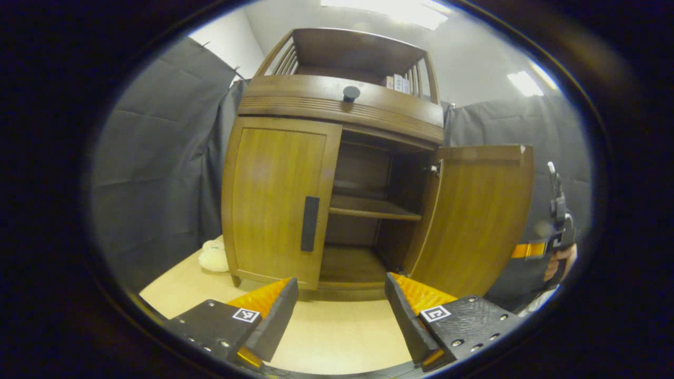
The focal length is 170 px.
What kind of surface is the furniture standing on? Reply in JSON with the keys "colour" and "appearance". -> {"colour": "pale tan", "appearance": "smooth, wood-look"}
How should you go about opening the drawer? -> Grip the round knob and pull straight out.
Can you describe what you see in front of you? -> A wooden cabinet stands on a pale wood-look surface, with one door closed and the other swung open to show shelves inside. Above the doors is a drawer with a dark round knob, topped by an open shelf with slatted sides. Dark fabric hangs on both sides, and a hand holding a device is visible at the right.
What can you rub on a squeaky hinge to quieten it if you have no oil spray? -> Petroleum jelly or candle wax
Roughly how much farther back than the spot at (405,127) is the spot at (338,282) in centimeters? Return JSON. -> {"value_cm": 11.1}
In this image, which is closer: the spot at (342,217) or the shoe cabinet at (337,100)? Return JSON. -> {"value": "shoe cabinet at (337,100)"}
